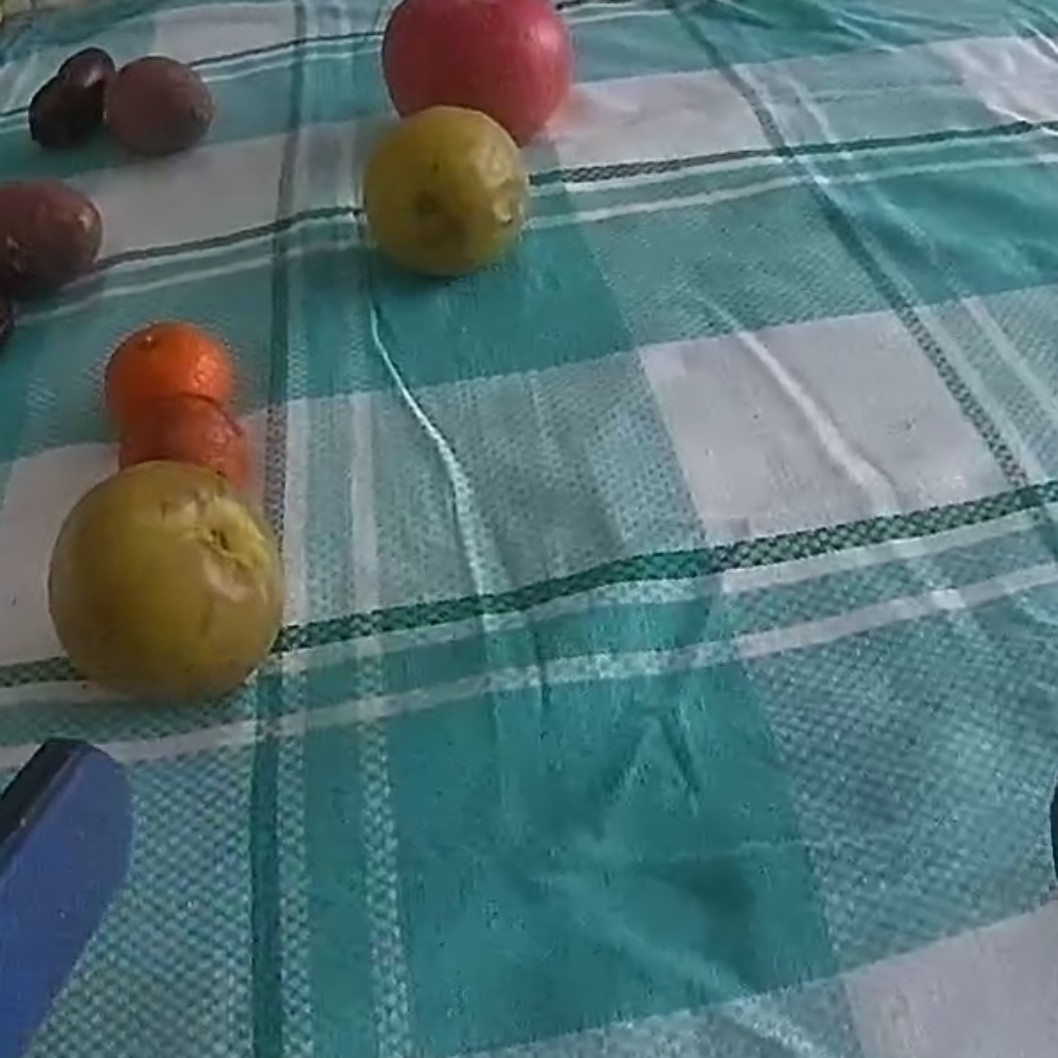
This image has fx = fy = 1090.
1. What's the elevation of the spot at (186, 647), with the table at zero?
2.7 cm
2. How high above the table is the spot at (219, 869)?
0.0 cm
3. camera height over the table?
18.3 cm
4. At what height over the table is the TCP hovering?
6.9 cm
